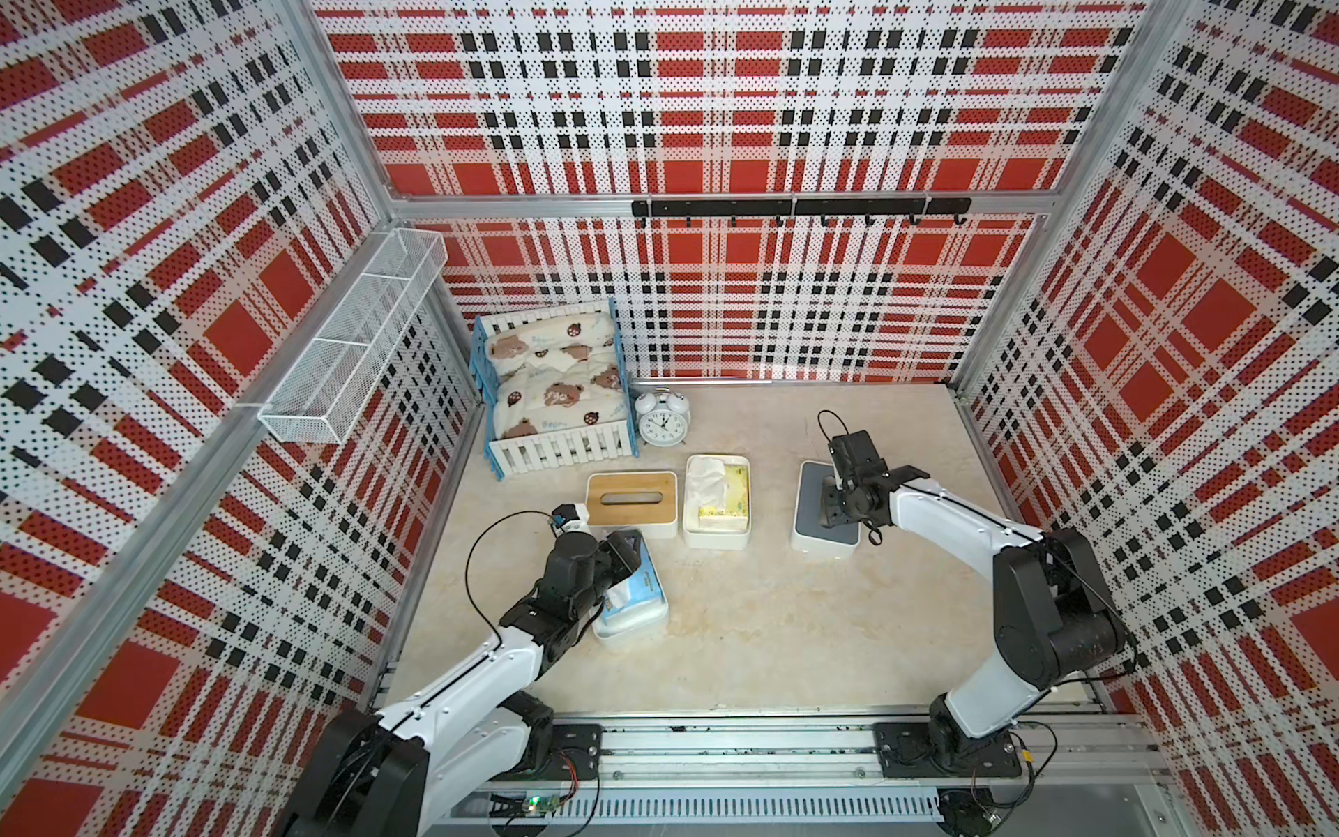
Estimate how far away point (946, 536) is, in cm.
57.7
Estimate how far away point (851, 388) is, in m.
1.268
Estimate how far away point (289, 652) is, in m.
0.702
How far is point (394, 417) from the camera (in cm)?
94.9
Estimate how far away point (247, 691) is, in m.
0.639
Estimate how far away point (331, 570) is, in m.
0.785
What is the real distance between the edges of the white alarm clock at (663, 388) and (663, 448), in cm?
13.7
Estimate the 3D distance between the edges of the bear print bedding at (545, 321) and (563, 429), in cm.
24.0
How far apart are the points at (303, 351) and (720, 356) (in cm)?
81.6
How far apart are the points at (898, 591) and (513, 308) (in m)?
0.983
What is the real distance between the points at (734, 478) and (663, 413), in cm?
19.8
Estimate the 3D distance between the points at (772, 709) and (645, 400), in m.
0.600
